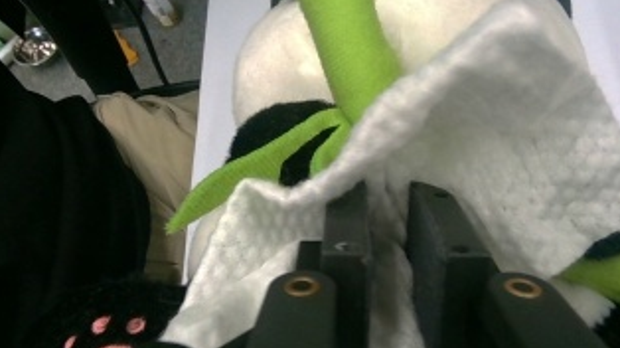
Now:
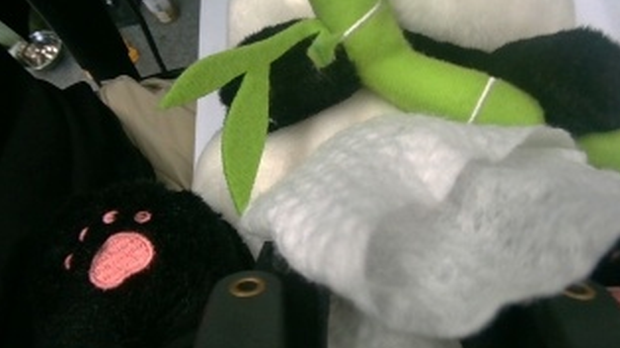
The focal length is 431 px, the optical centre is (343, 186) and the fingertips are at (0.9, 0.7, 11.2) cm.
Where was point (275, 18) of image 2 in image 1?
[288, 89]
